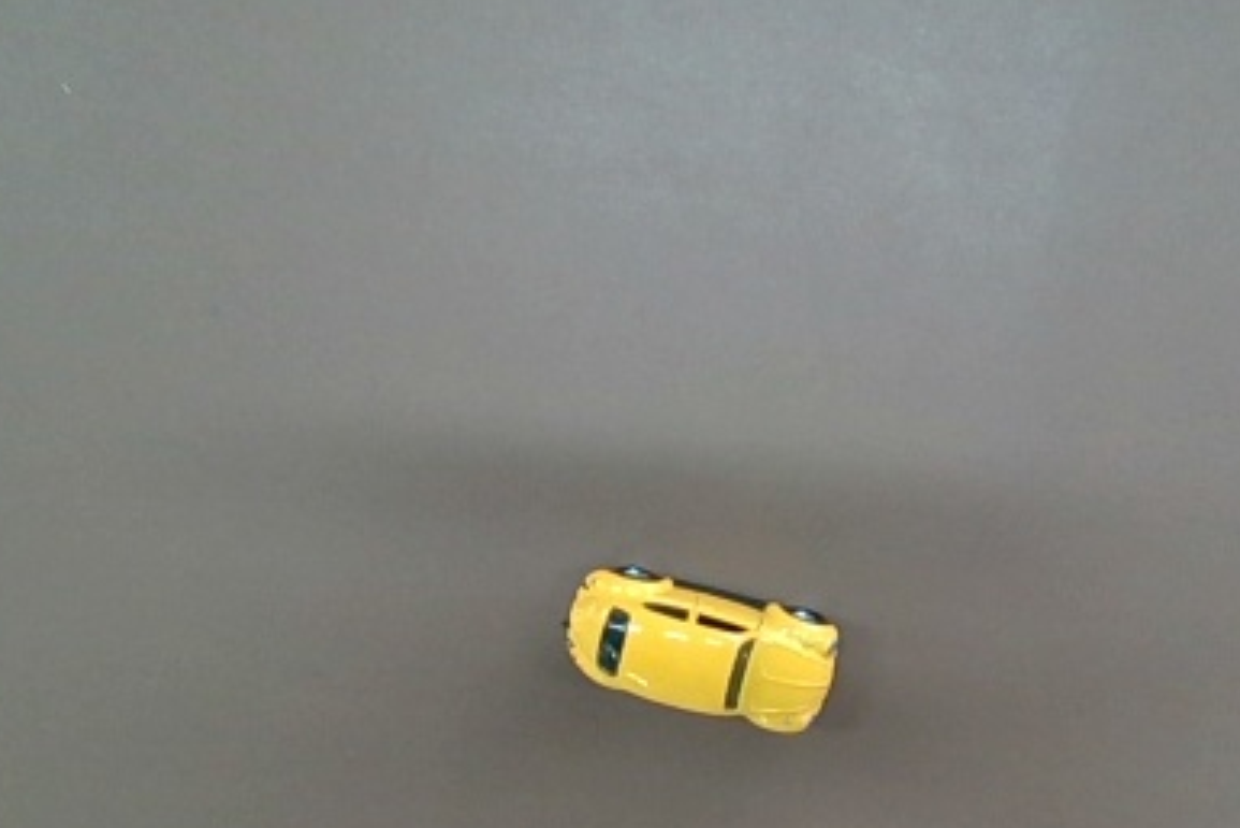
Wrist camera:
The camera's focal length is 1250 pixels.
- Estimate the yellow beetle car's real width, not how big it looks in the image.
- 46 mm.
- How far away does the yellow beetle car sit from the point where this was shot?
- 474 mm.
